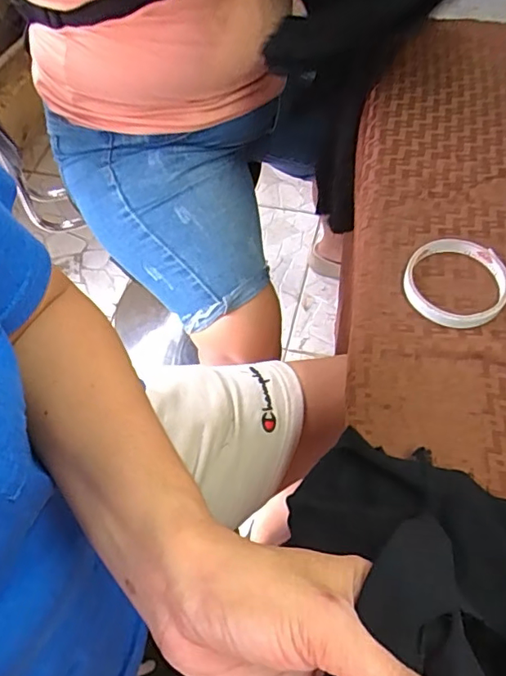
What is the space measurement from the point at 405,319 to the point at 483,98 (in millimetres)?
328

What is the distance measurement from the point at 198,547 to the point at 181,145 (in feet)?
1.920

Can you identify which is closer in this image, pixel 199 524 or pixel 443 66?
pixel 199 524

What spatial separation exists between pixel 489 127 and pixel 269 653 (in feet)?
1.824

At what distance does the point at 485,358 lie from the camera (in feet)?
1.346

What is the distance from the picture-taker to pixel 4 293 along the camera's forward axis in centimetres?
29.4

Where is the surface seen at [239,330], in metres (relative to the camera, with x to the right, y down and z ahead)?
(-0.018, -0.010, 0.698)

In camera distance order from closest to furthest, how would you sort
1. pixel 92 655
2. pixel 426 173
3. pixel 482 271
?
pixel 92 655 < pixel 482 271 < pixel 426 173

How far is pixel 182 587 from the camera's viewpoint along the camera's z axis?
20.2 centimetres

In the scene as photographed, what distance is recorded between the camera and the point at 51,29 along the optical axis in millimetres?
611

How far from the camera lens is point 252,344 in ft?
2.385

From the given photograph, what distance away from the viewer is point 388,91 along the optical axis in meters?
0.587

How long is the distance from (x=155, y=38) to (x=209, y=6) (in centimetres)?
7.1

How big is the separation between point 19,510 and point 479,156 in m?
0.518

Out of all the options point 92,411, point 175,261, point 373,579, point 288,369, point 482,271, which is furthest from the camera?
point 175,261

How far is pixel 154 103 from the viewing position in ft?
2.112

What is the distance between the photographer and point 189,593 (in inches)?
7.86

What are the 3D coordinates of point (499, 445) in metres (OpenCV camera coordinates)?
(0.182, 0.079, 0.383)

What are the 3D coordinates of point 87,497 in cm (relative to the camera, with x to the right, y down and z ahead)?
(-8.1, 7.9, 25.8)

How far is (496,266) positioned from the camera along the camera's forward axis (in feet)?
1.460

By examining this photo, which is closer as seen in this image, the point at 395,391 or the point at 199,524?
the point at 199,524

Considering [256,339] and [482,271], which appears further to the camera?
[256,339]

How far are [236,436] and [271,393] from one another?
6.2cm
